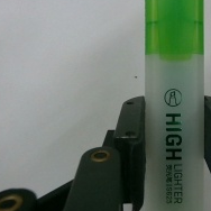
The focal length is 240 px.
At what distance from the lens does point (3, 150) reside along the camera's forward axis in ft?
0.561

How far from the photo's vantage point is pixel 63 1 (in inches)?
8.50

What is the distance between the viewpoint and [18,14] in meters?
0.220

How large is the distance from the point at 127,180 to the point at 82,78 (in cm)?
11.7

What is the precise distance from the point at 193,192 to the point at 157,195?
0.044 feet

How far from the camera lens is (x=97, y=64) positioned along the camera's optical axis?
0.599ft

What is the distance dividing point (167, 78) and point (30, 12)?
0.562 ft

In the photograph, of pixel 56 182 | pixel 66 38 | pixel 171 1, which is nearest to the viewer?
pixel 171 1

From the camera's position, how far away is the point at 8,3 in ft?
0.746

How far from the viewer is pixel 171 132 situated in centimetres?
8.6

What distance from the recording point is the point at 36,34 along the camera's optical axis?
20.6 centimetres

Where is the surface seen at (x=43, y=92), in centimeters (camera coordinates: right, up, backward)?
(-4.2, 0.9, -18.3)

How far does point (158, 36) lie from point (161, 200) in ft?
0.196

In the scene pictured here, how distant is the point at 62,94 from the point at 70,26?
0.200 feet

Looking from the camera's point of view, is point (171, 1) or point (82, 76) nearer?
point (171, 1)

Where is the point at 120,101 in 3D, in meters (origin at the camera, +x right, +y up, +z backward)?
(0.011, 0.003, -0.167)

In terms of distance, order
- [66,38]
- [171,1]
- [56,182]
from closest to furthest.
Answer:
[171,1], [56,182], [66,38]

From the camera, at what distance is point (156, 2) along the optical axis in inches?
3.28

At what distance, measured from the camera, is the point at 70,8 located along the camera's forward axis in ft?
0.693

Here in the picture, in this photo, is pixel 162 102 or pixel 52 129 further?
pixel 52 129

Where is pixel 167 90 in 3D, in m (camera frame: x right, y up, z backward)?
(0.022, 0.005, -0.085)

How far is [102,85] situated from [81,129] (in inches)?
1.33
